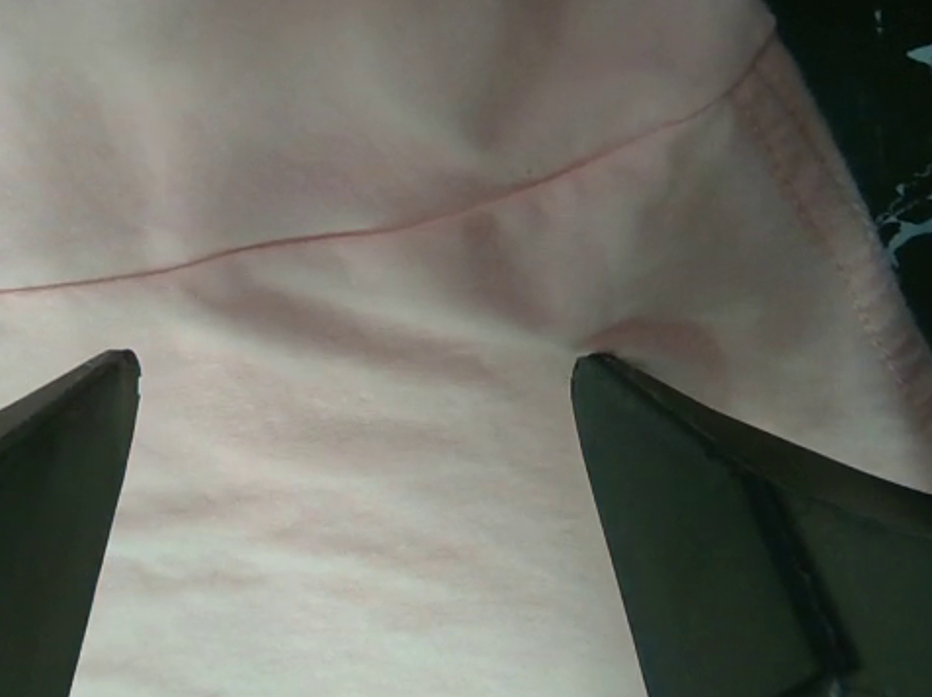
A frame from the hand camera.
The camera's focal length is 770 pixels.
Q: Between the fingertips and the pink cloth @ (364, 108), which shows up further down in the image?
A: In the image, the fingertips appear further down.
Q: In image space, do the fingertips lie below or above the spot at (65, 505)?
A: The fingertips appear above the spot at (65, 505) in the photo.
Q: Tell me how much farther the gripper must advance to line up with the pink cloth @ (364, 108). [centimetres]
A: That'd be 3.0 cm.
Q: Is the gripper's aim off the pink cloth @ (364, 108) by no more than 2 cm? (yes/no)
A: No.
